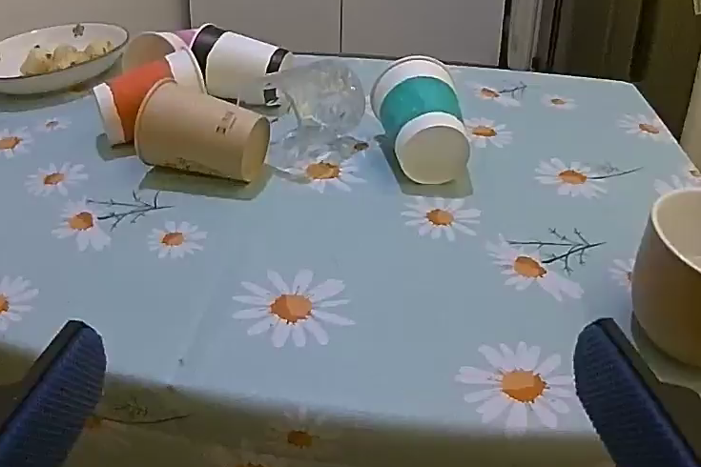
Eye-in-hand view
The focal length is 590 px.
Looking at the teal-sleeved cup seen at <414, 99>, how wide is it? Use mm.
61 mm.
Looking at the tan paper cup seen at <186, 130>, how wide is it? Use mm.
57 mm.
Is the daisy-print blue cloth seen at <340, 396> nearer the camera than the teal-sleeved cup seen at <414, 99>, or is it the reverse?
The daisy-print blue cloth.
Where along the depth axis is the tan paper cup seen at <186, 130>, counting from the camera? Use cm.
42.3 cm.
